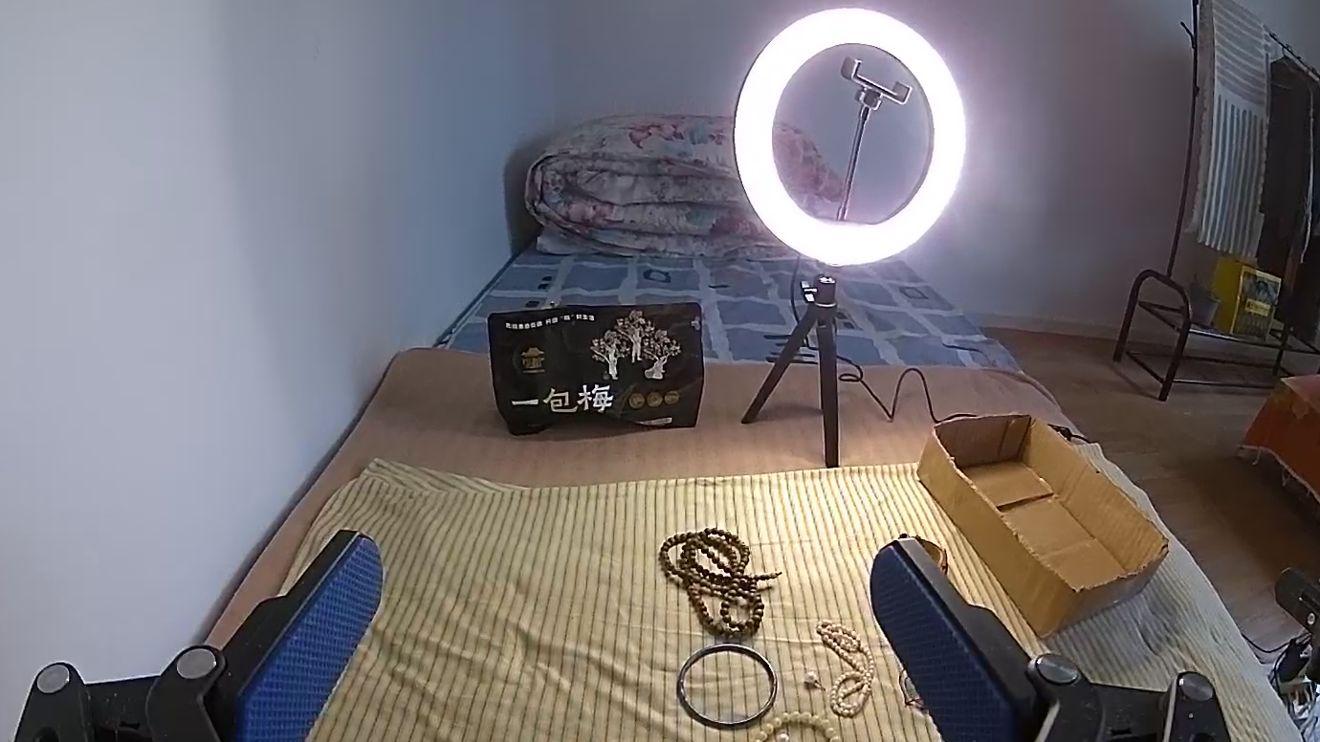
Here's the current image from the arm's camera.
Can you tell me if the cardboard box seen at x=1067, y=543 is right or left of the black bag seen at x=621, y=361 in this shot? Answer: right
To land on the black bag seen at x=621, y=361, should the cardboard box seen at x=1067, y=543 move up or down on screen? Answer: up
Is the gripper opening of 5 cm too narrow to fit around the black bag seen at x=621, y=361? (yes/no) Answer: yes
